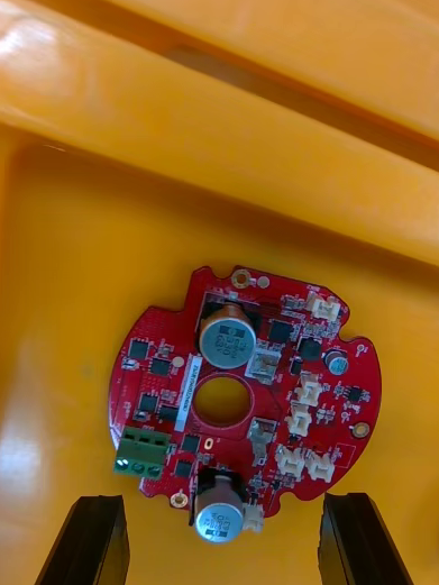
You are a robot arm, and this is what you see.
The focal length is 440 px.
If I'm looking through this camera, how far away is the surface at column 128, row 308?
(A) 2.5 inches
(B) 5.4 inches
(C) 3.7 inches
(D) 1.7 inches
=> (B) 5.4 inches
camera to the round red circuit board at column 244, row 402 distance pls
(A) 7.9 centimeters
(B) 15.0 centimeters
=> (B) 15.0 centimeters
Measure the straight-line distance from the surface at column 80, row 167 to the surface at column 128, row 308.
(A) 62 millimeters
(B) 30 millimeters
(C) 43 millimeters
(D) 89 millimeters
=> (C) 43 millimeters
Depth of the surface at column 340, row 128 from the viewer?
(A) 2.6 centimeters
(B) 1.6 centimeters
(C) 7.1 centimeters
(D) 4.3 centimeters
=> (C) 7.1 centimeters
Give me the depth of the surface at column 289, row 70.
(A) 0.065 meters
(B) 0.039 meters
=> (A) 0.065 meters
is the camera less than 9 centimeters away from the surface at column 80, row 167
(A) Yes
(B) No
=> (B) No
